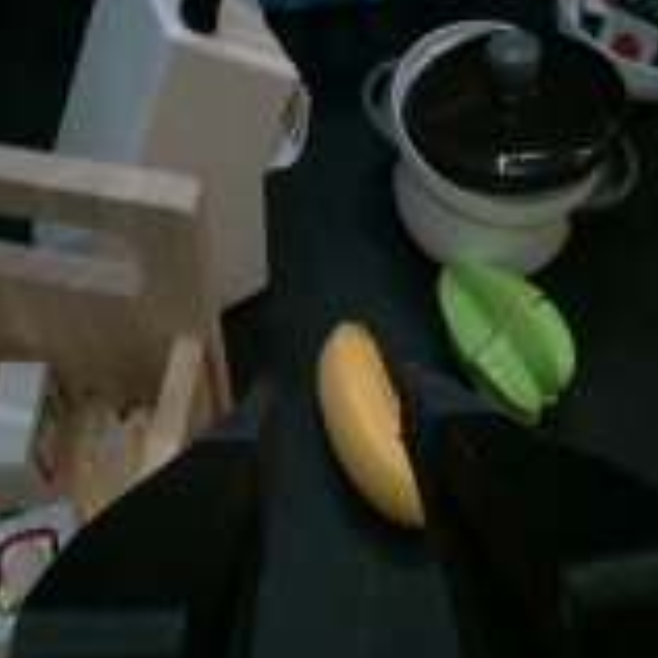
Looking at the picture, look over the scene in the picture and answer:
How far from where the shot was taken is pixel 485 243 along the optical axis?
30.3 centimetres

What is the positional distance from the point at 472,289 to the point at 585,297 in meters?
0.072

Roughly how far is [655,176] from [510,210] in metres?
0.135

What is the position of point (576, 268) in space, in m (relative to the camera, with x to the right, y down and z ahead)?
(0.128, -0.024, 0.338)

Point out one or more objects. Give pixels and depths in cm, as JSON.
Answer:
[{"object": "wooden crate", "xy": [27, 347], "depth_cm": 26.0}, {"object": "pot lid", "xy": [522, 89], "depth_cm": 29.4}, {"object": "banana", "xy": [372, 422], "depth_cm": 26.7}, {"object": "white knife block", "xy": [160, 56], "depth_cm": 22.9}]

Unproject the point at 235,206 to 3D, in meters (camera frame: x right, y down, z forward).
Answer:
(-0.040, -0.040, 0.280)

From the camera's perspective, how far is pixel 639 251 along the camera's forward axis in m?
0.344

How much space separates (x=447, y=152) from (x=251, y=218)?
0.091 m

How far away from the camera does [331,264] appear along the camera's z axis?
33.7 centimetres

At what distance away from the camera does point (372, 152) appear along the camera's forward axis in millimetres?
371

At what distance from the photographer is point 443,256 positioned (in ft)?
1.038

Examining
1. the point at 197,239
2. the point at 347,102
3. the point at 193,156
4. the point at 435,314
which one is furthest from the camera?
the point at 347,102

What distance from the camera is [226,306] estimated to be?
314 millimetres

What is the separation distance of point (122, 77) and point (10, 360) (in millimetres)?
98

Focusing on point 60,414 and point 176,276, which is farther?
point 60,414

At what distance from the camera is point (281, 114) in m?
0.265

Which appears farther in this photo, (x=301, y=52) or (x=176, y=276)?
(x=301, y=52)

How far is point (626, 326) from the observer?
32.3cm
